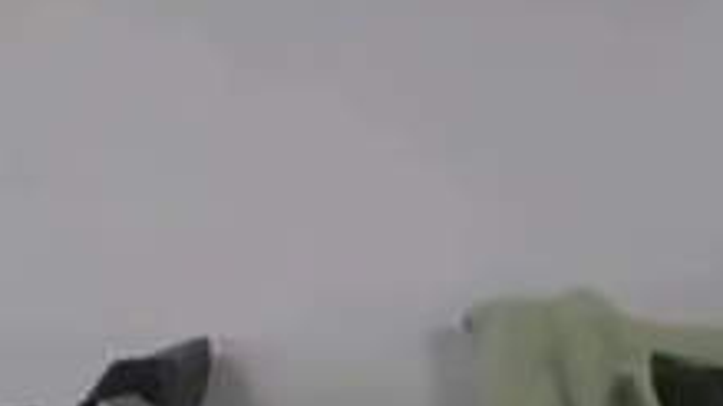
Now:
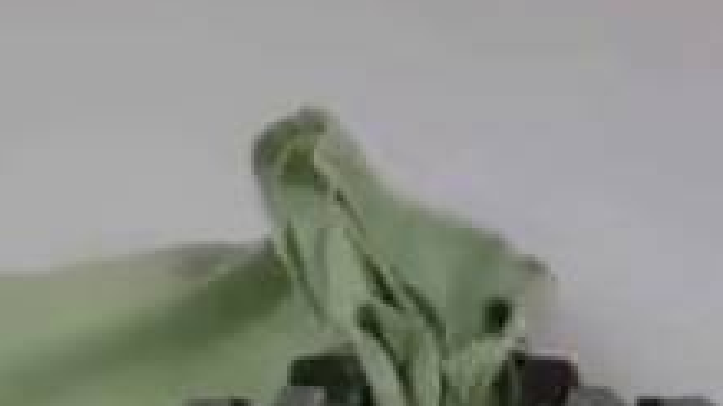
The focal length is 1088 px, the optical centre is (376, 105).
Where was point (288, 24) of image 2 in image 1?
out of view
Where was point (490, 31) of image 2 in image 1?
out of view
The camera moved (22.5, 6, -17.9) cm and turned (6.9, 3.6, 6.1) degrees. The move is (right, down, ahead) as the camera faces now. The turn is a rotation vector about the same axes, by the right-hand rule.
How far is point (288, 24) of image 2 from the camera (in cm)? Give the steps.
In image 1: out of view, so can't triangulate
Depth ≈ 55.1 cm
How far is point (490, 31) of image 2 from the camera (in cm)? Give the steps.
In image 1: out of view, so can't triangulate
Depth ≈ 56.1 cm
